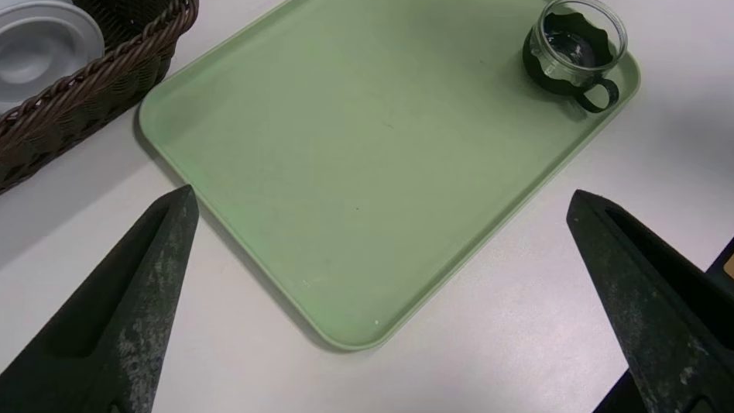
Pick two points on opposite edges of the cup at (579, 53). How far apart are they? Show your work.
Physical size ≈ 8.5 cm
Edges: (559, 94), (604, 4)
Size in the image = sqrt((604 - 559)^2 + (94 - 4)^2) = 101 px
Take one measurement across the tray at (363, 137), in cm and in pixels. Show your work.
Physical size ≈ 27.0 cm
Edges: (285, 3), (501, 223)
Size in the image = sqrt((501 - 285)^2 + (223 - 3)^2) = 308 px
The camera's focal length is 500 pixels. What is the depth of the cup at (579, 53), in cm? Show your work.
Depth = focal length * physical size / size in the image = 500 * 8.5 / 101 = 42.1 cm
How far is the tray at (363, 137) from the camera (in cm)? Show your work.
Depth = focal length * physical size / size in the image = 500 * 27.0 / 308 = 43.8 cm
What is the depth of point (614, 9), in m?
0.487
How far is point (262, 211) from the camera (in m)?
0.386
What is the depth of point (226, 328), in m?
0.359
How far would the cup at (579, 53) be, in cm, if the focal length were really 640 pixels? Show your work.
Depth = focal length * physical size / size in the image = 640 * 8.5 / 101 = 53.9 cm
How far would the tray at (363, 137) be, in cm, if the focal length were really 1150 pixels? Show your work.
Depth = focal length * physical size / size in the image = 1150 * 27.0 / 308 = 100.8 cm
